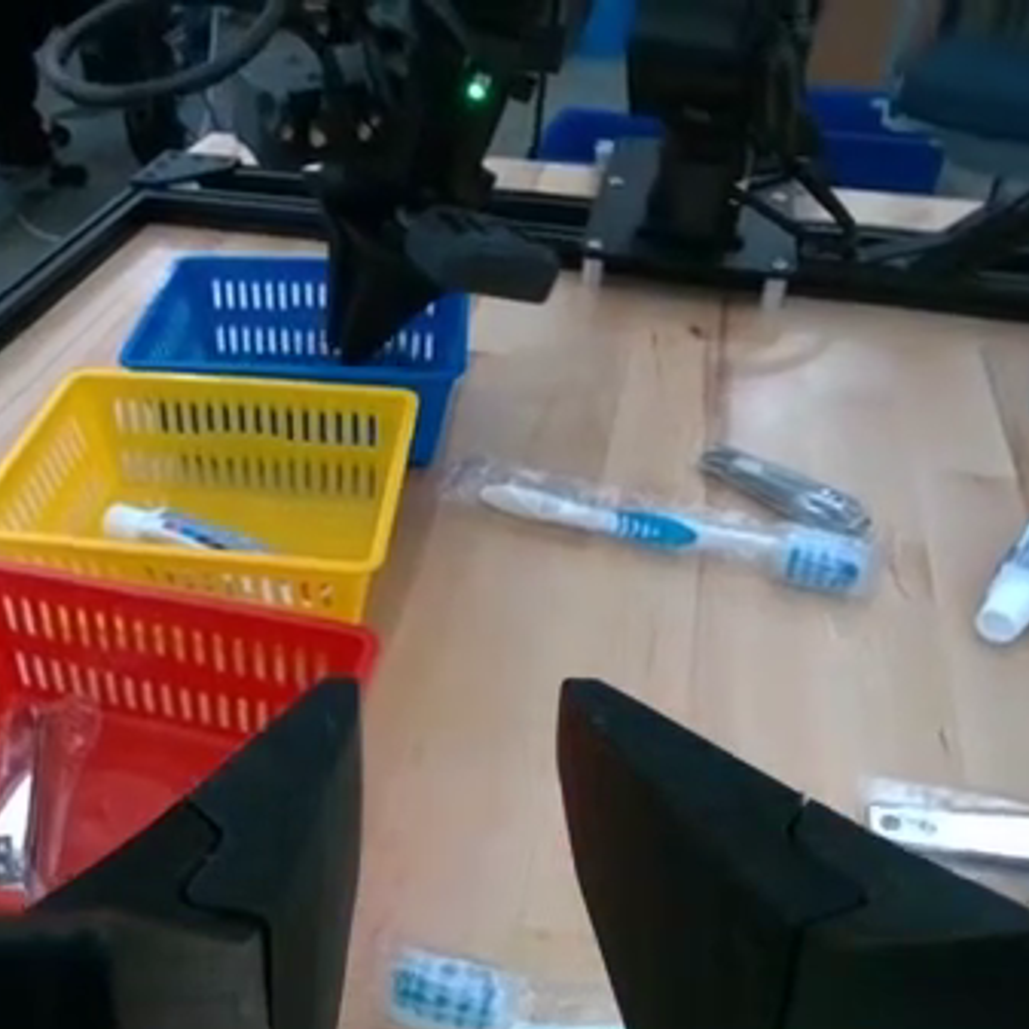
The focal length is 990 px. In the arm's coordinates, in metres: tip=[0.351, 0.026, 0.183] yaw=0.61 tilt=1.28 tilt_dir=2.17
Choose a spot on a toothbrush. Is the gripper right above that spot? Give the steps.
Toothbrush: at (816, 560)
Going straight down, the gripper lands: below the picture
Offset right in the picture ~ 0.167 m
Offset up in the picture ~ 0.239 m
Picture right, in the arm's axes = (cos(yaw), sin(yaw)) = (cos(0.61), sin(0.61)) = (0.820, 0.573)
Picture up, in the arm's axes = (-sin(yaw), cos(yaw)) = (-0.573, 0.820)
Move = offset right * picture right + offset up * picture up = 0.167 * (0.820, 0.573) + 0.239 * (-0.573, 0.820) = (0.000, 0.292) m
Target = tip + move = (0.351, 0.026) + (0.000, 0.292) = (0.351, 0.318) m
Distance to move = sqrt(0.000**2 + 0.292**2) = 0.292 m
Lined up (within 0.02 m)? 0.292 >= 0.02, so no
